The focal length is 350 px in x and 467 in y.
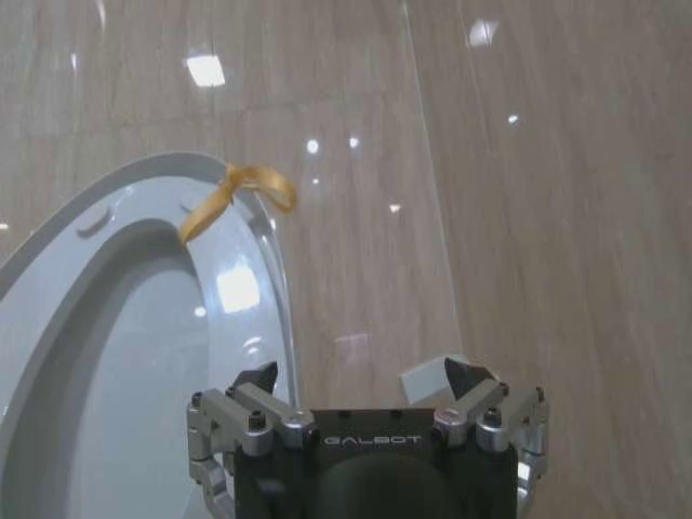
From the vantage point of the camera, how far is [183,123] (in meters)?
0.774

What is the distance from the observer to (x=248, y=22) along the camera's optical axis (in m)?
0.830

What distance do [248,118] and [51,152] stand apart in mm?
425

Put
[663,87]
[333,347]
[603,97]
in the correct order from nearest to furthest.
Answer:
[663,87]
[603,97]
[333,347]

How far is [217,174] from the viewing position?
45.3 centimetres

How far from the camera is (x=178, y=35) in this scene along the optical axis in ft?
2.666

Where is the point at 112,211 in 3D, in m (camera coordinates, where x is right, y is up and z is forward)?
(-0.300, 0.054, 0.432)

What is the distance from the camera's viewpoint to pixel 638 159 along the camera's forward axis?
279 millimetres

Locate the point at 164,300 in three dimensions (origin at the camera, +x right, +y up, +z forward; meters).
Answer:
(-0.220, -0.028, 0.408)

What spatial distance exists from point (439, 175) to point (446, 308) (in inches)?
8.34

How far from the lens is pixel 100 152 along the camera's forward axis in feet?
2.466

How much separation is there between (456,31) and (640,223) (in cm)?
42.0

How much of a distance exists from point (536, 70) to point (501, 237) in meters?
0.174

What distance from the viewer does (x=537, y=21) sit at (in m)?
0.386

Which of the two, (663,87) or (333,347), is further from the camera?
(333,347)

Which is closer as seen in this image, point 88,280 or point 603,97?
point 603,97

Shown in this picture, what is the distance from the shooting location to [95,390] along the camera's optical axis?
1.232 ft

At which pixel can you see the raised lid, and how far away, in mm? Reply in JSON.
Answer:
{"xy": [130, 189], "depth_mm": 447}
